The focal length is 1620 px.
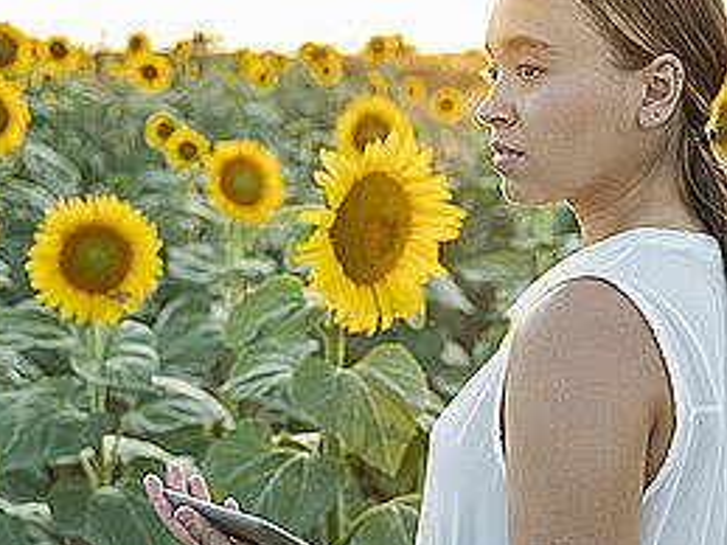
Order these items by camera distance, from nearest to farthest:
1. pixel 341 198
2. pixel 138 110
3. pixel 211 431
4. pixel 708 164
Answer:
pixel 708 164 < pixel 341 198 < pixel 211 431 < pixel 138 110

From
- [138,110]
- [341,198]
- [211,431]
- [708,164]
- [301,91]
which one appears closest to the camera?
[708,164]

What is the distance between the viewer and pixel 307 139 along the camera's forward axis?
25.1 feet

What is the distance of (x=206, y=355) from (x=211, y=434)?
43cm

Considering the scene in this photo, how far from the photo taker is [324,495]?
287 centimetres

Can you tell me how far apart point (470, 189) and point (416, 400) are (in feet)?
10.5

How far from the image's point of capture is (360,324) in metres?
2.77

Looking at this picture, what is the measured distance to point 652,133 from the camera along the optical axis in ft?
4.74

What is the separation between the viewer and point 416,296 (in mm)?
2766

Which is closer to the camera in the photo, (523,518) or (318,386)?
(523,518)

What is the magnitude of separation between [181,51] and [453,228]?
26.7 ft

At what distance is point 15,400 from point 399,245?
942 millimetres

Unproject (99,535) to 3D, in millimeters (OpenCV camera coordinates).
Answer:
(-499, 498, 3109)

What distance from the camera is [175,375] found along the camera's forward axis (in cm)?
410

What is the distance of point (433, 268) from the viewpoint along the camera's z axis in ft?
9.13

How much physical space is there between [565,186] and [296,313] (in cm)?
163

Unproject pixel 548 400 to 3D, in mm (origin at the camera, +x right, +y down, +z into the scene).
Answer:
(145, 100, 1257)

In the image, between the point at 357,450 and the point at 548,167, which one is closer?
the point at 548,167

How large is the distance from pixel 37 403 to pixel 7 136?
186cm

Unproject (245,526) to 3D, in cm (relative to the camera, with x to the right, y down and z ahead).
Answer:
(-10, 21, 133)

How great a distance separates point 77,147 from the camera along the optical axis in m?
7.60

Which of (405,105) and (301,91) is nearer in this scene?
(405,105)

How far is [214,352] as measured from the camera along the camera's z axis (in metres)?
3.61
